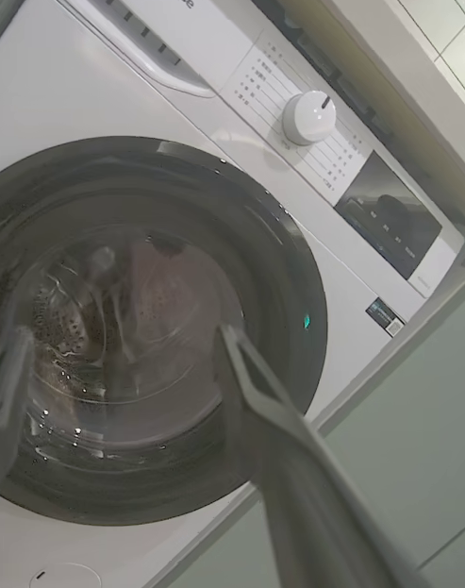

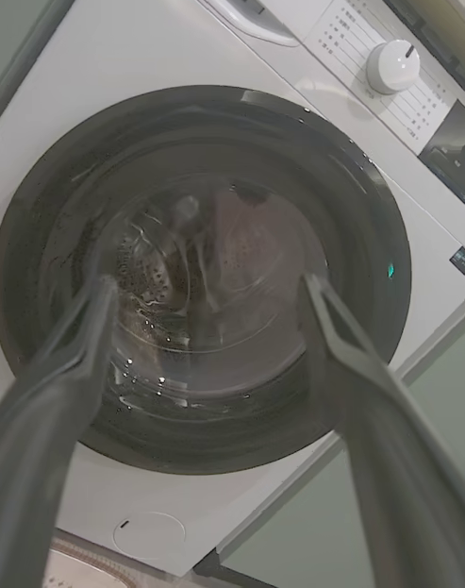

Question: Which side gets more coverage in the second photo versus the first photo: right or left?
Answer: left

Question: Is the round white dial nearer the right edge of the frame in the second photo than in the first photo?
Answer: yes

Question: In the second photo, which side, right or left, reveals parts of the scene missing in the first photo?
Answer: left

